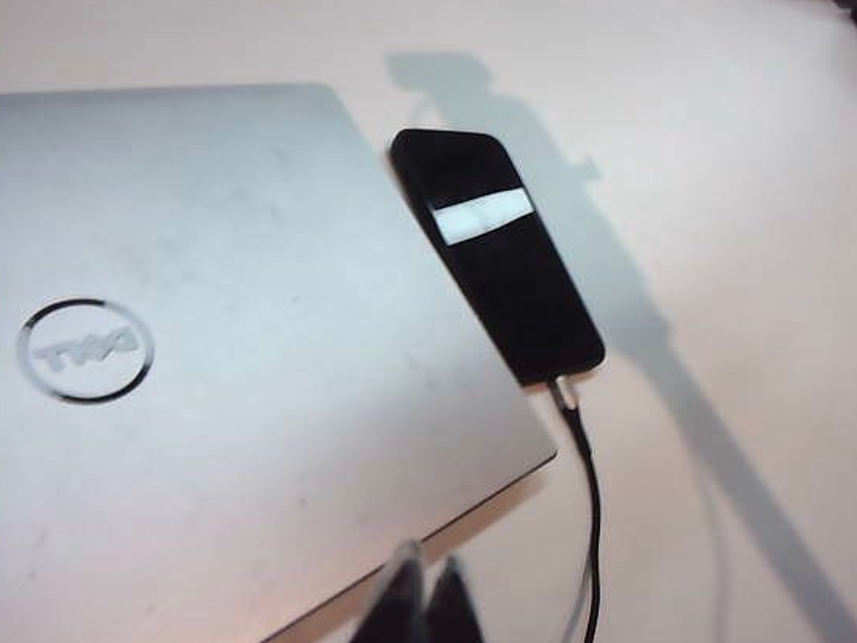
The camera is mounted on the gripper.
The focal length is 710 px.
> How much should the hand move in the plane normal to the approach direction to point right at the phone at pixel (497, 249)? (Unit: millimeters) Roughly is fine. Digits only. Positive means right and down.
(+5, +89)
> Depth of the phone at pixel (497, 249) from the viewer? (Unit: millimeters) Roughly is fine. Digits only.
396
